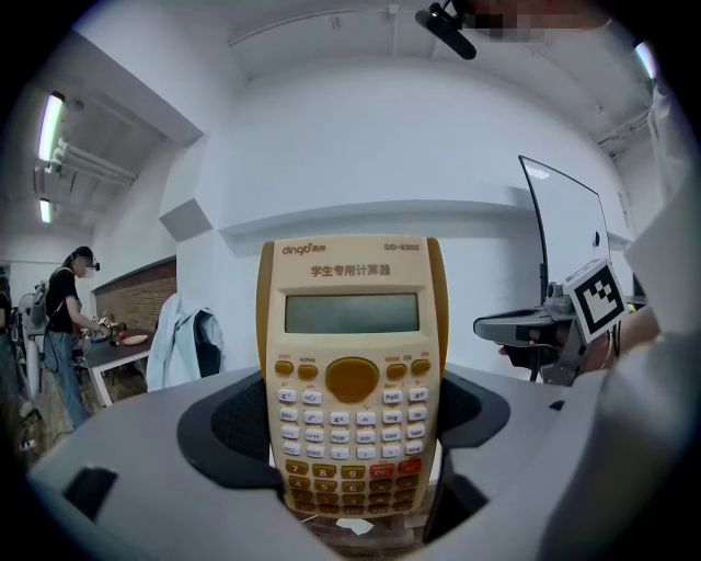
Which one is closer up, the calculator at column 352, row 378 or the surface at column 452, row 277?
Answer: the calculator at column 352, row 378
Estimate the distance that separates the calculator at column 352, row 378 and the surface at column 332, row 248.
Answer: 0.071 m
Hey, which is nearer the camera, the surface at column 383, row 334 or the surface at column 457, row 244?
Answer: the surface at column 383, row 334
